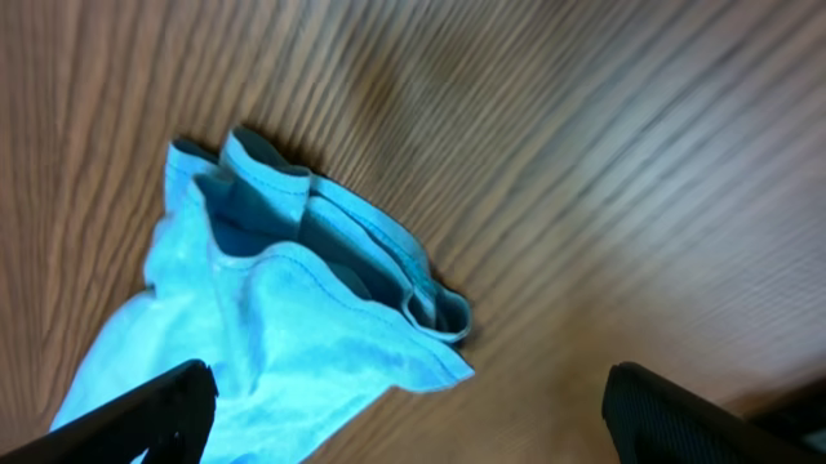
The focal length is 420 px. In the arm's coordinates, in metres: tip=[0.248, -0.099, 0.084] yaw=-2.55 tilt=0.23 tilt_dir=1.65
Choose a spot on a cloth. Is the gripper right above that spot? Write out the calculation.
Cloth: pixel (293, 295)
Spot straight below the gripper: (437, 182)
Error right in the picture: about -0.061 m
Error up in the picture: about -0.050 m
Picture right, in the arm's axes = (cos(yaw), sin(yaw)) = (cos(-2.55), sin(-2.55)) = (-0.830, -0.558)
Picture up, in the arm's axes = (-sin(yaw), cos(yaw)) = (0.558, -0.830)
Move = error right * picture right + error up * picture up = -0.061 * (-0.830, -0.558) + (-0.050) * (0.558, -0.830) = (0.023, 0.076) m
New position = tip + move = (0.248, -0.099) + (0.023, 0.076) = (0.271, -0.023) m
Distance to move = sqrt(0.023^2 + 0.076^2) = 0.079 m
Lined up (within 0.02 m)? 0.079 >= 0.02, so no
